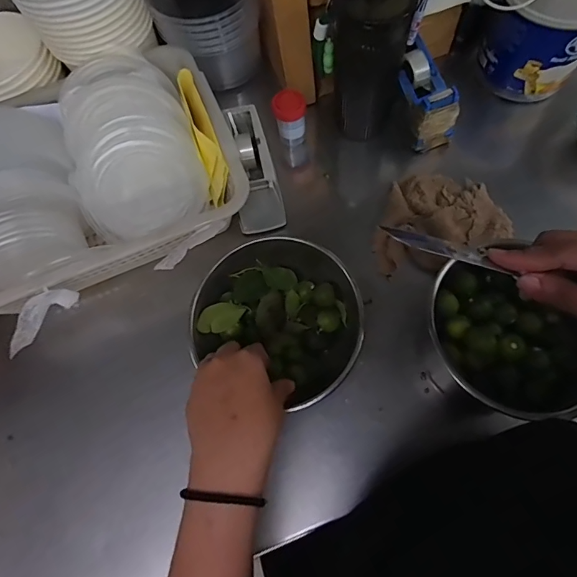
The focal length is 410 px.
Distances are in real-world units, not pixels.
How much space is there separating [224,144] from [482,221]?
306 mm

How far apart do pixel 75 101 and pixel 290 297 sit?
0.335 meters

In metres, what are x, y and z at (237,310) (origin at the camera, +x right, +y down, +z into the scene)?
(-0.053, 0.021, 0.445)

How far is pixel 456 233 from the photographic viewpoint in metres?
0.460

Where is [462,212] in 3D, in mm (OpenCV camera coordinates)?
(204, -90, 468)

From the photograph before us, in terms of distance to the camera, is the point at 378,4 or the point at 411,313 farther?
the point at 411,313

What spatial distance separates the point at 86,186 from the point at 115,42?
0.182m

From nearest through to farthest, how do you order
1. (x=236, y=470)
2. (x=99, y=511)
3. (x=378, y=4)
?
(x=236, y=470), (x=378, y=4), (x=99, y=511)

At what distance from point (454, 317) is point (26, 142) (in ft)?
1.595

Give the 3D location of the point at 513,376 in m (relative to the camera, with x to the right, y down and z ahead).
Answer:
(0.205, 0.078, 0.382)

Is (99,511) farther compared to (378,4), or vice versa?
(99,511)

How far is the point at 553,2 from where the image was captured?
41.6 cm

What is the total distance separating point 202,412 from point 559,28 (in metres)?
0.532

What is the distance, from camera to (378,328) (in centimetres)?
47.5

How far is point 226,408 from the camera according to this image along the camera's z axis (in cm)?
31.2

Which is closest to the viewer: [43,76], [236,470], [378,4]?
[236,470]

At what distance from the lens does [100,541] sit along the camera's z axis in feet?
1.464

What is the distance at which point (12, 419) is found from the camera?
0.485 m

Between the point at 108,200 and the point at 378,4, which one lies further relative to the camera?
the point at 108,200

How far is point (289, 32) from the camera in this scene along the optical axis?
0.447 meters

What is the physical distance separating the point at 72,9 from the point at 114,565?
1.918ft

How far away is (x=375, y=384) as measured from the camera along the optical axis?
0.458 metres

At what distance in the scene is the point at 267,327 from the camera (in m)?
0.459
